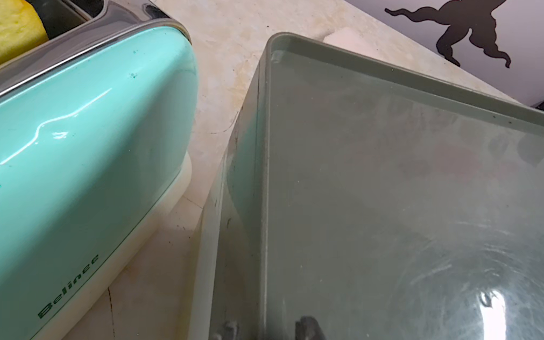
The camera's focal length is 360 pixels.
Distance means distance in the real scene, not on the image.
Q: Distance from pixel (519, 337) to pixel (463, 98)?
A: Roughly 11.0 centimeters
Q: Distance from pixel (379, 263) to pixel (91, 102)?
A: Roughly 12.6 centimeters
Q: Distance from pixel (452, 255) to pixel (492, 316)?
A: Roughly 2.2 centimeters
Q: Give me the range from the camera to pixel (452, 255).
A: Roughly 14.2 centimeters
